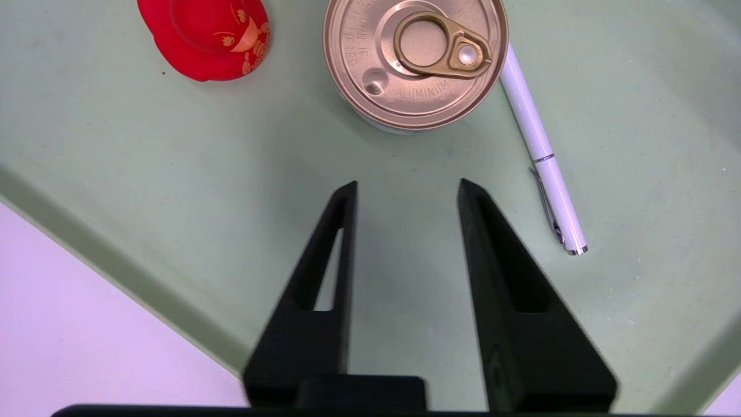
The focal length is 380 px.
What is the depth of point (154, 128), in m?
0.172
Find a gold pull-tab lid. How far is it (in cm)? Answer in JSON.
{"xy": [464, 62], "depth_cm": 13.7}
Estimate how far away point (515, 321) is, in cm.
7.8
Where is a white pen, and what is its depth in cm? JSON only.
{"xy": [554, 193], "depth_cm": 17.1}
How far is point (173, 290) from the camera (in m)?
0.178
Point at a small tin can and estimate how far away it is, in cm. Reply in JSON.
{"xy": [415, 51], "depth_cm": 13.7}
